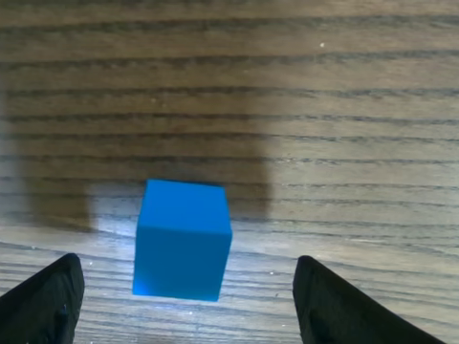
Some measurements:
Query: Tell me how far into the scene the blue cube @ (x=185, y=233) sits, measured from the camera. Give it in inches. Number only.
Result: 3.4
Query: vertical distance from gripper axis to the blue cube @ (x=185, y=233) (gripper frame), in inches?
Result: 0.7 up
